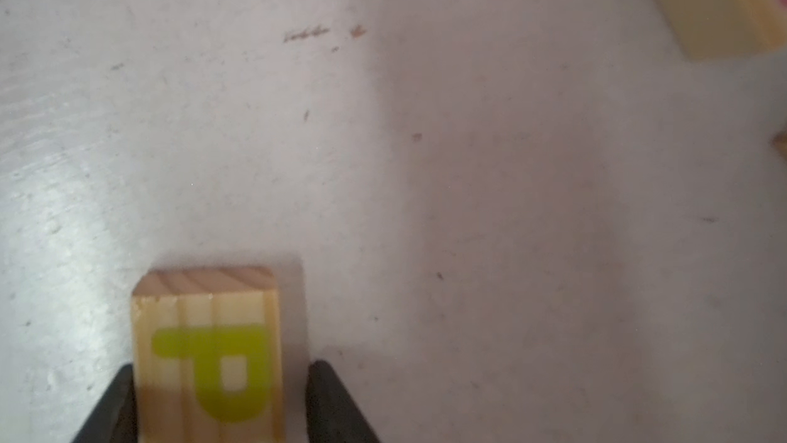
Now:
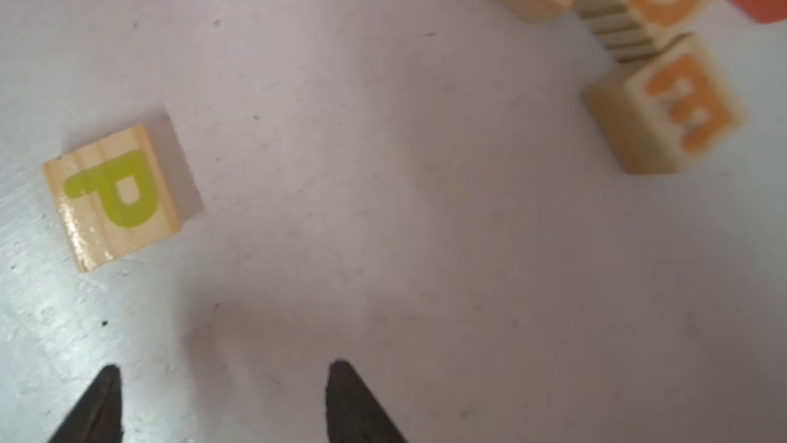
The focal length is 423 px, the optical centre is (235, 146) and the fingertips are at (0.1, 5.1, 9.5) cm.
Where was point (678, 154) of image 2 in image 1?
out of view
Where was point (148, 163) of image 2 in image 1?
[270, 344]
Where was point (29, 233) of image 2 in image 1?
[116, 354]
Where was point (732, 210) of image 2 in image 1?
out of view
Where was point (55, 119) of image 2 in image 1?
[177, 215]
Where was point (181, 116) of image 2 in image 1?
[341, 251]
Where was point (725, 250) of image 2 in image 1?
out of view
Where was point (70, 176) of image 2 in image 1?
[164, 328]
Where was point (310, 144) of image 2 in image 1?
[504, 328]
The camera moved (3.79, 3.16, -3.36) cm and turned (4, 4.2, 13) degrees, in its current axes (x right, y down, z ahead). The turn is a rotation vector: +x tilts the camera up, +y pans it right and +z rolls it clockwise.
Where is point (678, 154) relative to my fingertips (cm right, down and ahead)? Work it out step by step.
Same point in image 1: out of view, so can't triangulate
Estimated depth ≈ 12.4 cm
Right of the camera = (x - centre x) · depth / focal length = (678 - 235) · 12.4 / 423 = 13.0 cm
Down from the camera = (y - centre y) · depth / focal length = (154 - 146) · 12.4 / 423 = 0.2 cm
From the fingertips = (right, down, depth) - fingertips = (13.0, 0.2, 12.4) - (0.1, 5.1, 9.5) = (12.9, -4.9, 2.9) cm
Would the fingertips close on that exact spot? no
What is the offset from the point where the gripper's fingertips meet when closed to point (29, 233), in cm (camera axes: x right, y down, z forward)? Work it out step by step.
Same point in image 1: (116, 354)
Lens distortion: small
Corrected for the turn = (116, 354) rotated by (-4, -4.2, -13) degrees = (133, 423)
Parallax in y = 423 - 233 = 190 px
Pixels from centre = 423 - 146 = 277 px
Depth = (focal length · move down - pixels from centre · move ahead) / parallax = (423 · 3.16 - 277 · (-3.36)) / 190 = (1336.68 - (-930.72)) / 190 = 2267.4 / 190 = 11.9 cm
Right of the camera = (x - centre x) · depth / focal length = (29 - 235) · 11.9 / 423 = -5.8 cm
Down from the camera = (y - centre y) · depth / focal length = (233 - 146) · 11.9 / 423 = 2.4 cm
From the fingertips = (right, down, depth) - fingertips = (-5.8, 2.4, 11.9) - (0.1, 5.1, 9.5) = (-5.9, -2.7, 2.4) cm
Would the fingertips close on that exact spot? no
